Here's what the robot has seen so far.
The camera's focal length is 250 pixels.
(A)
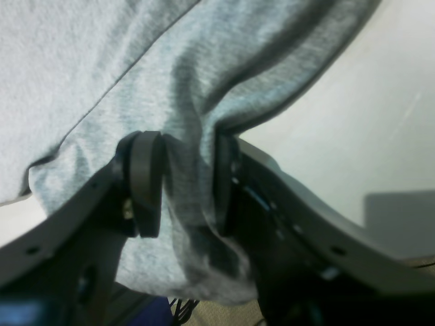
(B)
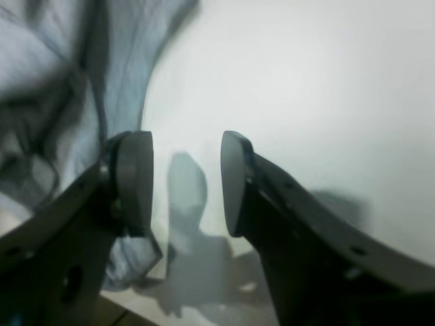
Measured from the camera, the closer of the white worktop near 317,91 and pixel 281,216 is pixel 281,216.
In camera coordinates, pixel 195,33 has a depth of 14.3 cm.
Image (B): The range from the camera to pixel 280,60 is 13.1 cm.
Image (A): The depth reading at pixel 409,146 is 8.5 cm.
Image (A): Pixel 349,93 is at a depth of 9.0 cm.
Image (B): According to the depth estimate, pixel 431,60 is 11.4 cm from the camera.
